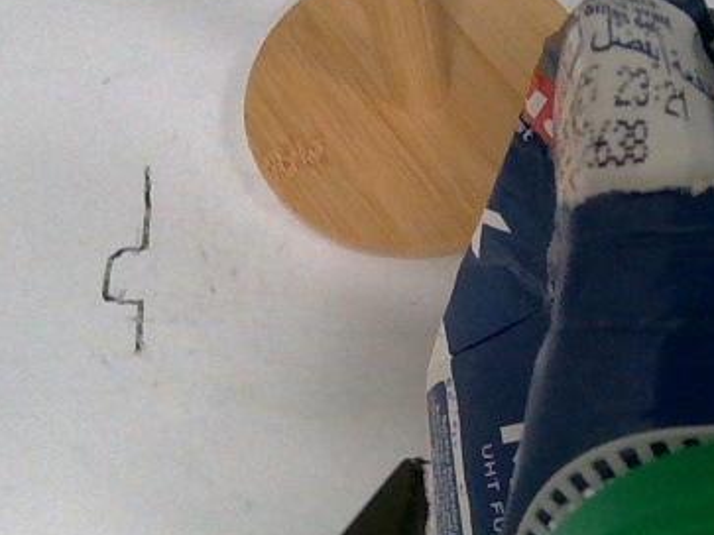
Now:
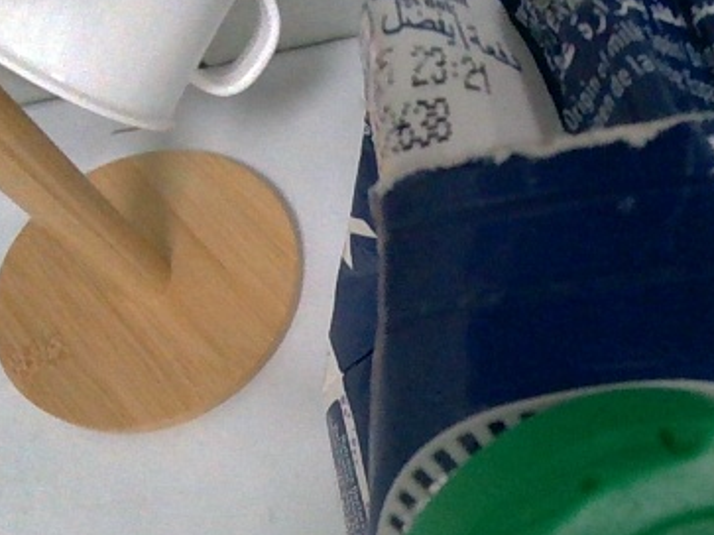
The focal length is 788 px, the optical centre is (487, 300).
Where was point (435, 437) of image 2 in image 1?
moved
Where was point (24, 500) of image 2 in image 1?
[268, 315]
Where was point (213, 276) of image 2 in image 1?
[500, 95]
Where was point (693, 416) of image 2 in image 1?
on the gripper
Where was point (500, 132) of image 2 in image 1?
moved
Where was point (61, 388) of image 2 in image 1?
[323, 196]
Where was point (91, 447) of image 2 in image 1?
[345, 268]
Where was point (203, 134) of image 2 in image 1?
out of view
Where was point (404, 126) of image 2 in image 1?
moved
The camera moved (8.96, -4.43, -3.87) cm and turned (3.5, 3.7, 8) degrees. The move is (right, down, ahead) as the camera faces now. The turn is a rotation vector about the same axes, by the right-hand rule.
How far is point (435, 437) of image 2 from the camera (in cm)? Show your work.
Match in image 1: it moved, so can't triangulate
Estimated depth ≈ 6.6 cm
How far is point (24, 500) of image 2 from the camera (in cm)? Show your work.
Match in image 1: (268, 315)
Lens distortion: small
With the camera's turn undone = (268, 315) rotated by (-3.5, -3.7, -8) degrees = (219, 399)
Parallax in x = 219 − 24 = 195 px
Pixels from centre = 219 − 487 = -268 px
Depth = (focal length × move right − pixels from centre × move ahead) ÷ parallax = (788 × 8.96 − (-268) × (-3.87)) ÷ 195 = (7060.48 − 1037.16) ÷ 195 = 6023.32 ÷ 195 = 30.9 cm
